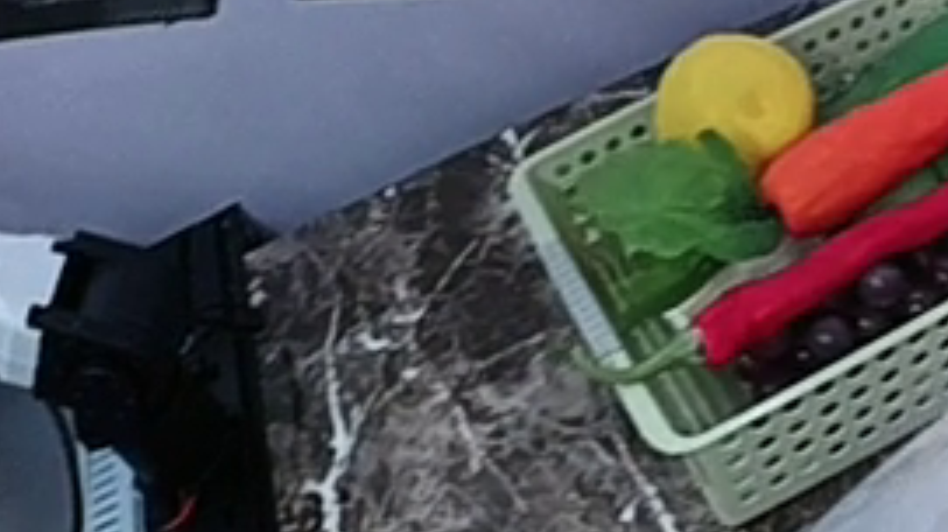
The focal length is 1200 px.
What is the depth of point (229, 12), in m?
0.717
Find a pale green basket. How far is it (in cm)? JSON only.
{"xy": [753, 453], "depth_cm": 48.4}
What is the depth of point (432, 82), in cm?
78.1
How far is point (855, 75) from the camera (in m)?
0.613
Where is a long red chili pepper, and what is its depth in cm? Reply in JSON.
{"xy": [760, 309], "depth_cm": 48.6}
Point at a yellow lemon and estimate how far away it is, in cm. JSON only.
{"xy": [736, 85], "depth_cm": 53.3}
